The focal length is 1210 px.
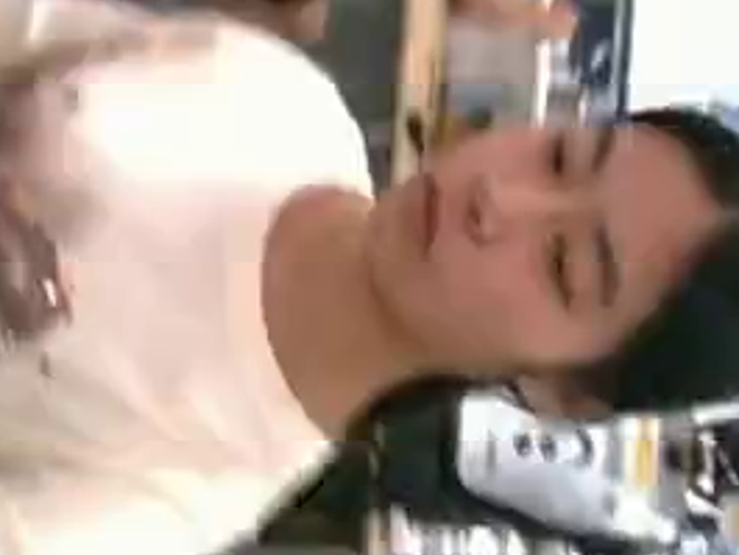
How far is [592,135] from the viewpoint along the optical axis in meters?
0.682

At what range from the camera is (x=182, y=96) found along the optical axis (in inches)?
30.35

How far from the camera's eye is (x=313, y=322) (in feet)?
2.446

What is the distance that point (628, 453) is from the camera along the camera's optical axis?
198.6 centimetres

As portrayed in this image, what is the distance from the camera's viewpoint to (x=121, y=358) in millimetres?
724

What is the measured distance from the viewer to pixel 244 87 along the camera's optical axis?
2.589 feet

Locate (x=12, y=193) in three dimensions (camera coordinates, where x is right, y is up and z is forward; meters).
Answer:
(-0.213, 0.049, 0.731)

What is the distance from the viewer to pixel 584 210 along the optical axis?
2.185 ft

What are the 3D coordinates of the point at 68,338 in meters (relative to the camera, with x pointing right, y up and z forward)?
(-0.179, -0.037, 0.721)

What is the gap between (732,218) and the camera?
0.650 meters

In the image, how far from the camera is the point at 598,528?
6.551 ft

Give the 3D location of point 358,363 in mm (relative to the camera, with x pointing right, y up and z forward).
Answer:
(-6, -55, 750)
